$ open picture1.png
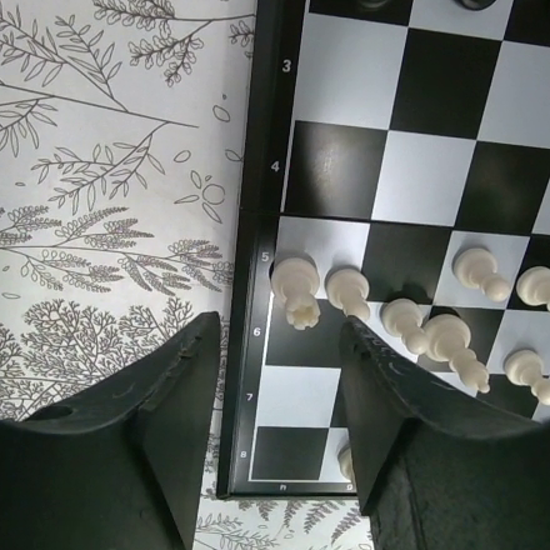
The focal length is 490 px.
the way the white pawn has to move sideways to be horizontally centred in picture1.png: left.
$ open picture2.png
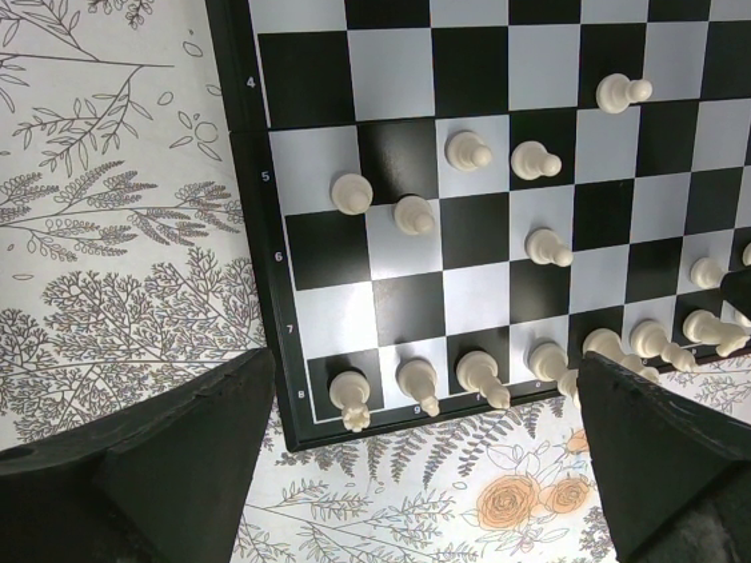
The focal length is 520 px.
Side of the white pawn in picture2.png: right.
